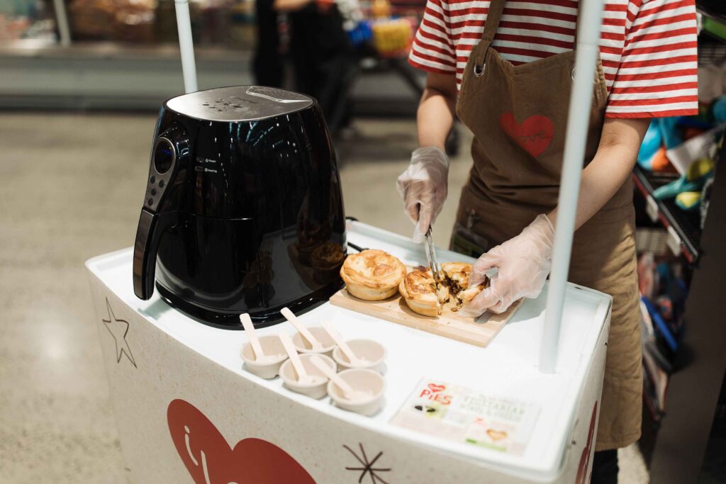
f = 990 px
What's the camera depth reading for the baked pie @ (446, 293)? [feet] ~4.7ft
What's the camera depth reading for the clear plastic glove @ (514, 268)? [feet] ~4.5ft
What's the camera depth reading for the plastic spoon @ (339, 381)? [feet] ~4.1ft
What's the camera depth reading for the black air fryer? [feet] ~4.4ft
